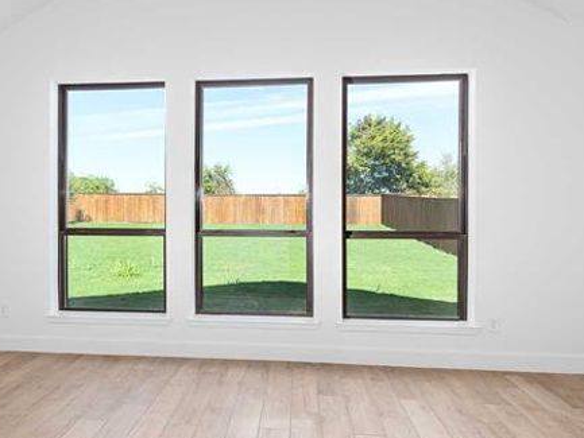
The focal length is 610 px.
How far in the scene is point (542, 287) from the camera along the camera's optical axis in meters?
4.79

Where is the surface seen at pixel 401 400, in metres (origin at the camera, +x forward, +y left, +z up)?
(3.98, -0.66, -1.15)

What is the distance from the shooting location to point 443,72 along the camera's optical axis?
487 cm

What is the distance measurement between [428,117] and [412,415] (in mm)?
2386

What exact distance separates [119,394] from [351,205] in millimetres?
2305

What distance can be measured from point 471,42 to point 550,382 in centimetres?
253

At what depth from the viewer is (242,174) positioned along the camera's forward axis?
5052mm

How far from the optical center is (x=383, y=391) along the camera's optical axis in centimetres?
417

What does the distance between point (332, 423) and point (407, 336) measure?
1503 mm

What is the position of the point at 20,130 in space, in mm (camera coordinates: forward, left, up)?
(4897, 2278, 745)

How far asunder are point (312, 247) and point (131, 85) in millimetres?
2039

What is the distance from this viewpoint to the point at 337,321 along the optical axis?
15.9 ft

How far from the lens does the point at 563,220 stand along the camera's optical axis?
188 inches

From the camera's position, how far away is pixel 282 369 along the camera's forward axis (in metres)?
4.62

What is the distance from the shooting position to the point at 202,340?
4895 mm

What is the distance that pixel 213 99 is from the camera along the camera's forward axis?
5.01 meters

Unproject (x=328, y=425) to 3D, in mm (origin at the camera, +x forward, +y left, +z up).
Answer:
(3477, -185, -1152)

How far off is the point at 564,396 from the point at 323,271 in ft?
5.97
